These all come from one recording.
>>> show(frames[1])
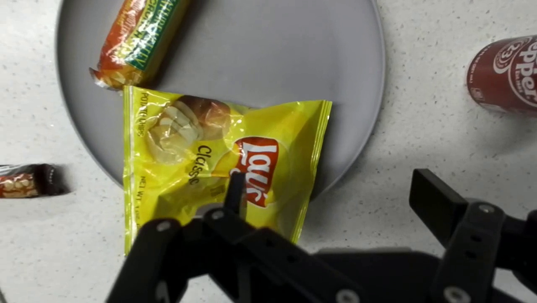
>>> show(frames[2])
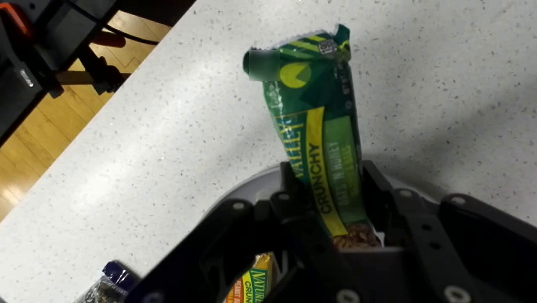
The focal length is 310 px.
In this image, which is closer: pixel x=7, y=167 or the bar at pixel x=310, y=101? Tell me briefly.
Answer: The bar at pixel x=310, y=101 is nearer.
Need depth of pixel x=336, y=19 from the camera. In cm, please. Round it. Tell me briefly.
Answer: It's 23cm away.
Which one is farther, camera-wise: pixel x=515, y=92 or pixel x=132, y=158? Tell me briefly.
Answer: Pixel x=132, y=158, it's more distant.
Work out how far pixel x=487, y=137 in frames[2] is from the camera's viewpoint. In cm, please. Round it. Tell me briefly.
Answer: It's about 23cm away.
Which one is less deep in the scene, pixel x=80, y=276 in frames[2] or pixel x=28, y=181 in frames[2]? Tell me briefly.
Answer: Pixel x=80, y=276 in frames[2] sits closer.
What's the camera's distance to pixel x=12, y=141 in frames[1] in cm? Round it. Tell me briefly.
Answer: Pixel x=12, y=141 in frames[1] sits about 28cm away.
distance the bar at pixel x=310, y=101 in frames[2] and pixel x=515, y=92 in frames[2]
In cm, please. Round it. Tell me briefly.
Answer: My estimate is 19cm.
